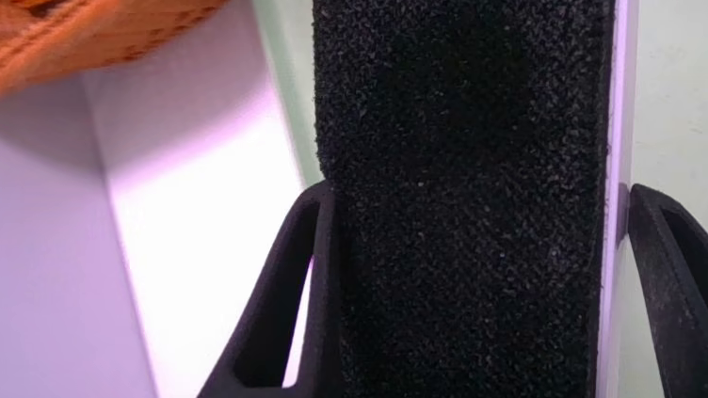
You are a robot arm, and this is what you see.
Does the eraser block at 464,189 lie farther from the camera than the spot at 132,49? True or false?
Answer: False.
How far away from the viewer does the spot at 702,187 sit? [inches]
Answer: 8.1 inches, roughly.
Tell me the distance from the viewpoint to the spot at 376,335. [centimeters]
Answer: Somewhere near 12.5 centimeters.
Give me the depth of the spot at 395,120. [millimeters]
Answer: Close to 120 millimeters.
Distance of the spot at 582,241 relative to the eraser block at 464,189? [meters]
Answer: Straight line: 0.024 meters.
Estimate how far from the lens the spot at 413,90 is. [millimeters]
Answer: I'd say 118 millimeters.
